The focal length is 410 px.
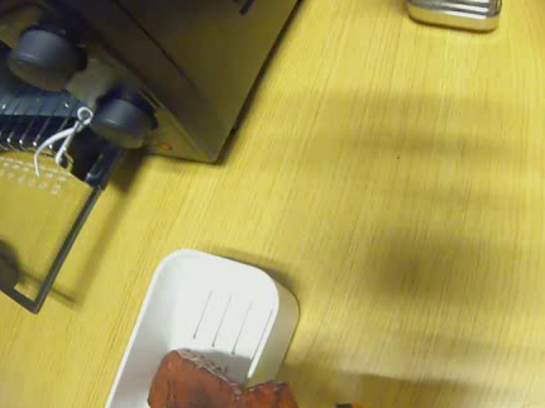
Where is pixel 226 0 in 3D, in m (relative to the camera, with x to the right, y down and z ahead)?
(-0.027, -0.150, 0.234)

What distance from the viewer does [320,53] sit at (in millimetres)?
313

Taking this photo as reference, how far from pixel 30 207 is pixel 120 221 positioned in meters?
0.12

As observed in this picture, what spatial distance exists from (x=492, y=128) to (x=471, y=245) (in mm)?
93

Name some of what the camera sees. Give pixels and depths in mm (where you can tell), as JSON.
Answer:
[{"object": "white tray", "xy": [208, 318], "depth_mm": 235}, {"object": "wire rack", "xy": [22, 137]}, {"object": "round wooden table", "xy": [503, 281], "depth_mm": 199}]

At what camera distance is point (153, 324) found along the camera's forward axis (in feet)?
0.71

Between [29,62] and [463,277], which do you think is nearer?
[29,62]

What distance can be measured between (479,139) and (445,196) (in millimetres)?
52

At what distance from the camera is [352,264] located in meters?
0.23

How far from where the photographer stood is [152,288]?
0.698 ft

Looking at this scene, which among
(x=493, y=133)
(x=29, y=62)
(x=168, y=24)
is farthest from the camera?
(x=493, y=133)

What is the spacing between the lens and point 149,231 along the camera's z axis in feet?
0.95

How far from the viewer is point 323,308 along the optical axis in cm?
22.7

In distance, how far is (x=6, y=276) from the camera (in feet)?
0.93

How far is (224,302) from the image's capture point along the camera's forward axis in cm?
23.6

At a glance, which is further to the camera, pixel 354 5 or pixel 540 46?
pixel 354 5

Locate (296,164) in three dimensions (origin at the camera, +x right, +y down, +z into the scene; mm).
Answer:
(16, -30, 275)
